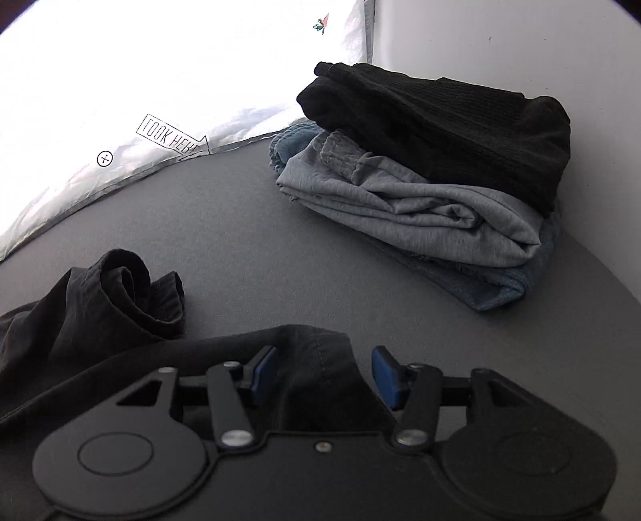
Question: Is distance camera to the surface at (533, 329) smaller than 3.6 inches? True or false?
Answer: False

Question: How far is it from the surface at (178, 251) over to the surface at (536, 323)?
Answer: Approx. 13.9 inches

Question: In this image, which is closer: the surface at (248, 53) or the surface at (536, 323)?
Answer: The surface at (536, 323)

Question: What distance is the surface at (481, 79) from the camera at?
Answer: Approx. 12.6 inches

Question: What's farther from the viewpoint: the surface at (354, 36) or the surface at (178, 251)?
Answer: The surface at (354, 36)

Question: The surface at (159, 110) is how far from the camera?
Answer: Approx. 14.4 inches

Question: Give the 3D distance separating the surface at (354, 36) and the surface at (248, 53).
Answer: Approx. 7.7 inches

